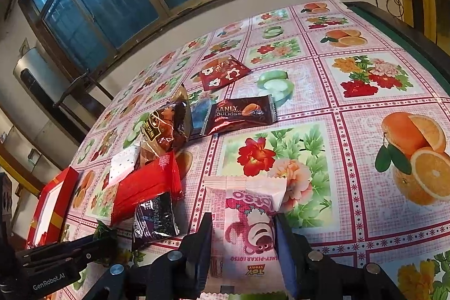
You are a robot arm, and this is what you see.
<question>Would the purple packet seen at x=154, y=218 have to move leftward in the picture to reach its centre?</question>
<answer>no</answer>
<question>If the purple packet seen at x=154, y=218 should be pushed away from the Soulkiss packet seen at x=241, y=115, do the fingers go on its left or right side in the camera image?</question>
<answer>right</answer>
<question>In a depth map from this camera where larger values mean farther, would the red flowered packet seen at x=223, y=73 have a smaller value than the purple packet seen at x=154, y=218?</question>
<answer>no</answer>
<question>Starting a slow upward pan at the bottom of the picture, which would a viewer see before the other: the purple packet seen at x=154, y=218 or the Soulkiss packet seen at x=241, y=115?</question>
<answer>the purple packet</answer>
